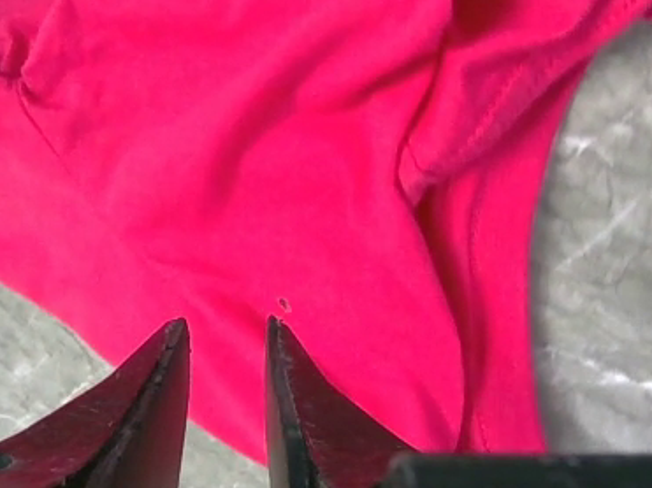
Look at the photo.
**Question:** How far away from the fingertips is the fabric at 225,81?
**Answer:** Around 11.1 cm.

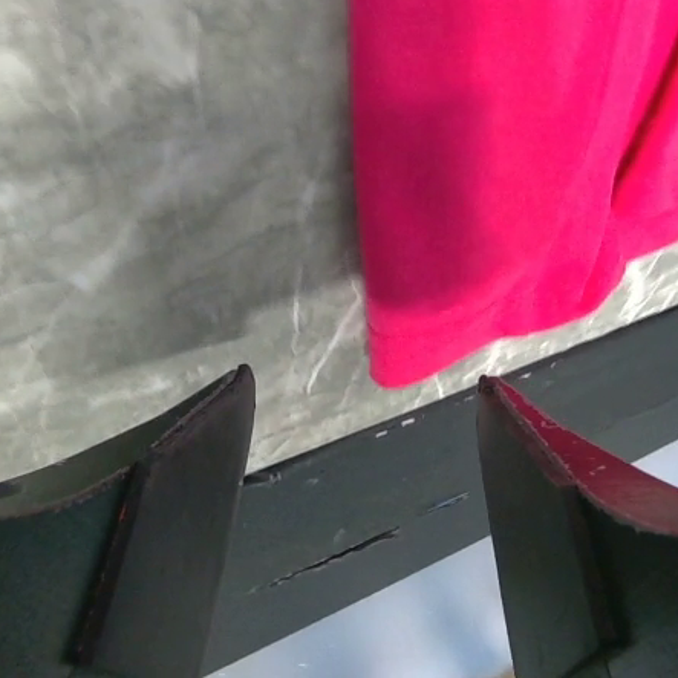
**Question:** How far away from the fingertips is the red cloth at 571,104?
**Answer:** Around 8.5 cm.

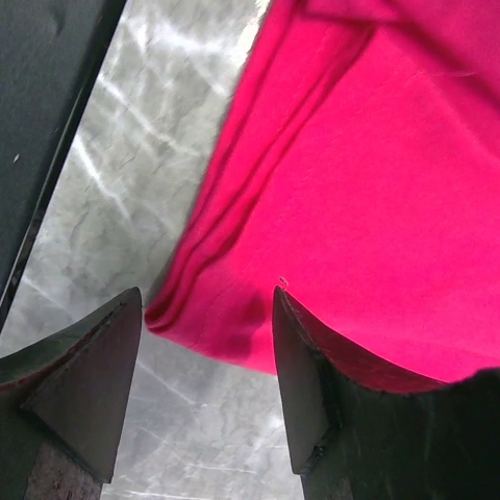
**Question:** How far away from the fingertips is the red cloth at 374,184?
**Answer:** Around 7.6 cm.

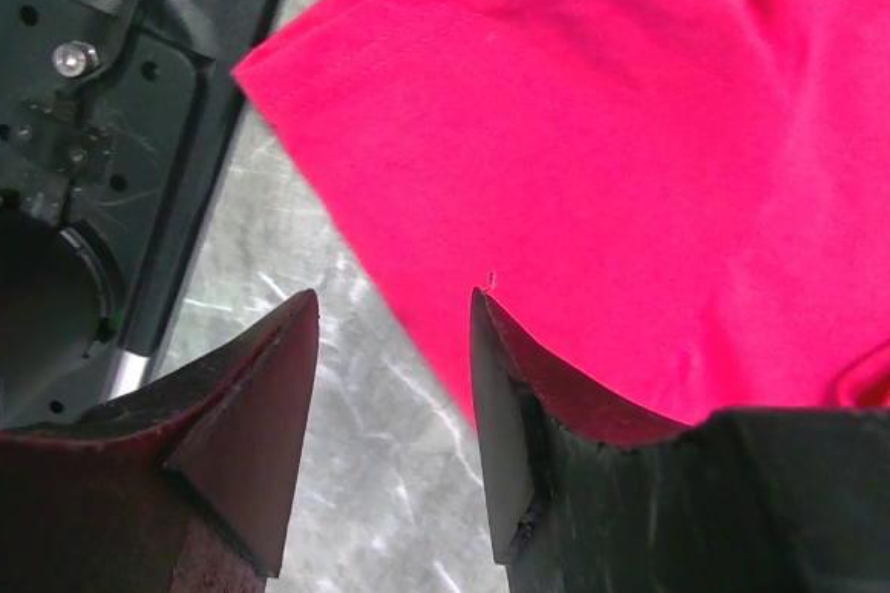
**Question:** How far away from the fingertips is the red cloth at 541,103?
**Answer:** Around 8.4 cm.

